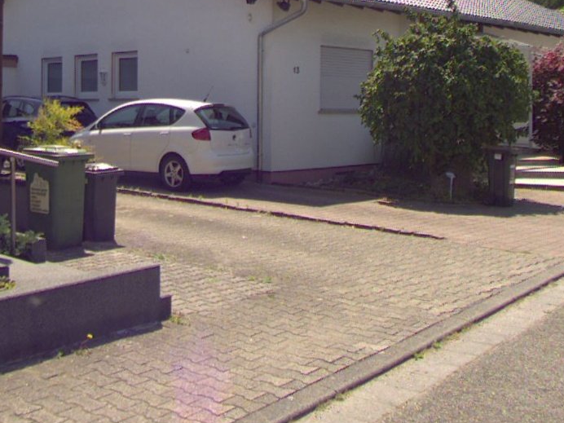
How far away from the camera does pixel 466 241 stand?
9965 millimetres

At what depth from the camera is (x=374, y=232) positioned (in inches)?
413

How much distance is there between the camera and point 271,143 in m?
15.7

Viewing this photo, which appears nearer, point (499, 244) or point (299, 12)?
point (499, 244)

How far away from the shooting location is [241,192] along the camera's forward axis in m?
13.9

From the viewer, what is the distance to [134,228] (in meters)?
10.00

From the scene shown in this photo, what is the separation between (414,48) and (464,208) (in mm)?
2735

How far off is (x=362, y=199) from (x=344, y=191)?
91cm

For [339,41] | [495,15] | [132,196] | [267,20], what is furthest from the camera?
[495,15]

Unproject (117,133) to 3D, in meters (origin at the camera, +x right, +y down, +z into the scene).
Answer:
(-3.06, -1.38, 14.88)

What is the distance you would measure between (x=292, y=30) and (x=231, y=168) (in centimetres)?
336

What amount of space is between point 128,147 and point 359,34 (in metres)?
5.90

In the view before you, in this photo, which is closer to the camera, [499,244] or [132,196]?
[499,244]

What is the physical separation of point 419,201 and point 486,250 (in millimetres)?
4295

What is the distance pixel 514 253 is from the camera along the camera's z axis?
9.30m

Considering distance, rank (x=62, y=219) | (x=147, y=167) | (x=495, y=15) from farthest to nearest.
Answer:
1. (x=495, y=15)
2. (x=147, y=167)
3. (x=62, y=219)

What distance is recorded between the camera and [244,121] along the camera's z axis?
14.7m

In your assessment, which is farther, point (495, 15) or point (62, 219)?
point (495, 15)

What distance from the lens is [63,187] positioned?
331 inches

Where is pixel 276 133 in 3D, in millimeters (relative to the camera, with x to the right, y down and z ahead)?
(-114, -1438, 15723)

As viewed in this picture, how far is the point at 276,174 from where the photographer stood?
15863mm

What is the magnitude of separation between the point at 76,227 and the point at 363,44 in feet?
34.7

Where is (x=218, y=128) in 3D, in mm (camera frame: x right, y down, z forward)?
(-1107, -1370, 13979)
